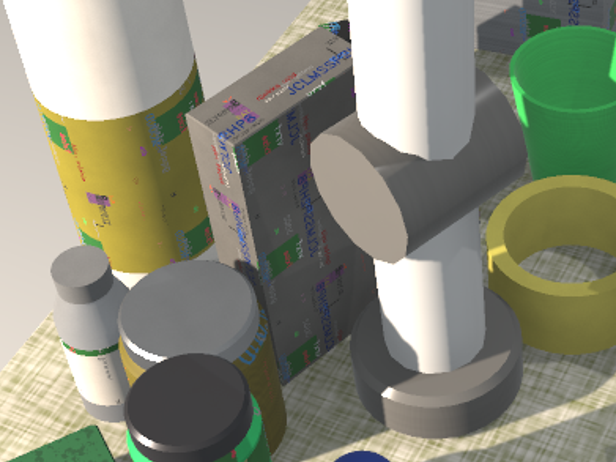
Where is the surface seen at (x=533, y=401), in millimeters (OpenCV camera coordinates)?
(123, 93, 851)

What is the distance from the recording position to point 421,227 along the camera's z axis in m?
0.724

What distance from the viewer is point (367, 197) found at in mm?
733

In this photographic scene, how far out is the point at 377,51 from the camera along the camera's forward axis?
67.9 centimetres

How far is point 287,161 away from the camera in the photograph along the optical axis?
2.581ft

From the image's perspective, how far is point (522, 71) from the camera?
937 millimetres

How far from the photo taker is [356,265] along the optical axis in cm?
87.2

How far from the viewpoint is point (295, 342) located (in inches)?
34.13

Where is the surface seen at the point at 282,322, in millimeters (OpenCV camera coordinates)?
(-14, 49, 850)

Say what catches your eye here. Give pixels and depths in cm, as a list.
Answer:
- bottle [92,328]: 82.5 cm
- cup [577,82]: 96.2 cm

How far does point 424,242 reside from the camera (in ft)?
2.419
